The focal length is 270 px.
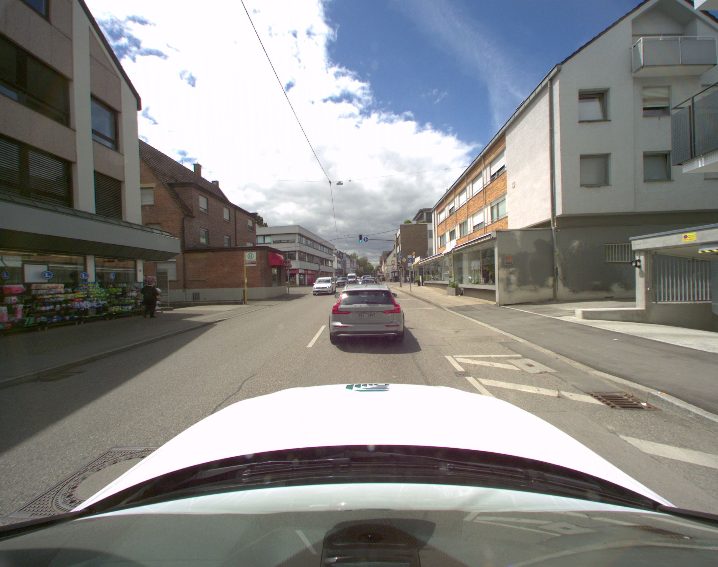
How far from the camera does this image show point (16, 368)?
16.9 ft

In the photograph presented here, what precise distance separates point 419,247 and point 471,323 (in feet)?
139

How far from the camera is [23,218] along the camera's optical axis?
7621 millimetres

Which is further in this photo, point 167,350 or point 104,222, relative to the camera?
point 104,222

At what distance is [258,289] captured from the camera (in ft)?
70.8

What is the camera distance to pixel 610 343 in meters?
5.61

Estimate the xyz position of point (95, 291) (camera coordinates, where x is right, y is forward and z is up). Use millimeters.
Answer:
(-10146, 10157, -343)

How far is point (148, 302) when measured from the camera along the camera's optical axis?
11282 millimetres

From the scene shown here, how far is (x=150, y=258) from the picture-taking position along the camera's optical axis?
1244cm

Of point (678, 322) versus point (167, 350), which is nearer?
point (167, 350)

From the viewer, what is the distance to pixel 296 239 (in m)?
55.3

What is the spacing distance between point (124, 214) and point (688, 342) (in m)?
18.9

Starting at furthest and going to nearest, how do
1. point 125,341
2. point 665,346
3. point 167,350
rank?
point 125,341
point 167,350
point 665,346

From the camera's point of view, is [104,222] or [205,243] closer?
[104,222]

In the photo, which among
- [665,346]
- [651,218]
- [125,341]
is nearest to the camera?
[665,346]

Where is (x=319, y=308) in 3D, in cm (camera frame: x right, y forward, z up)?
(-241, 1459, -142)

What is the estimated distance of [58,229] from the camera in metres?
8.47

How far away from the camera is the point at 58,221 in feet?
28.0

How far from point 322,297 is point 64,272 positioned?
14.3 metres

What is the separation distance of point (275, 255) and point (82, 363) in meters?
17.4

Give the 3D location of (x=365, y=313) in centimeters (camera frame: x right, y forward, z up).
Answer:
(4, 600, -69)

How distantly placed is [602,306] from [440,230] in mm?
22873

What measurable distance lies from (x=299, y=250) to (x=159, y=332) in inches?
1903
